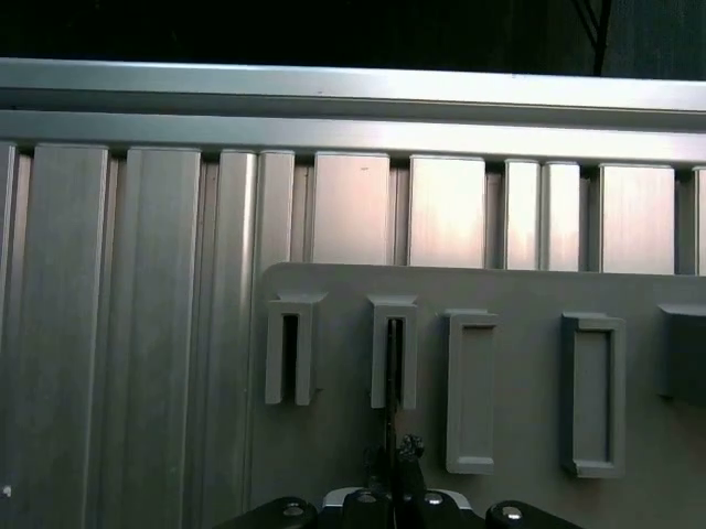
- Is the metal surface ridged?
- Yes, the metal surface has long parallel ridges.
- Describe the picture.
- A grey board with raised rectangular holders lies on a ridged metal surface, with a dark gripper reaching in from the bottom edge.
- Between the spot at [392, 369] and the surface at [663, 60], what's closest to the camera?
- the spot at [392, 369]
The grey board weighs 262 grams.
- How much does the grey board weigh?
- The grey board weighs 262 grams.
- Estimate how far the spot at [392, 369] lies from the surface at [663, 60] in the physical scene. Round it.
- 125cm
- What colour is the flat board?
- The flat board is grey.
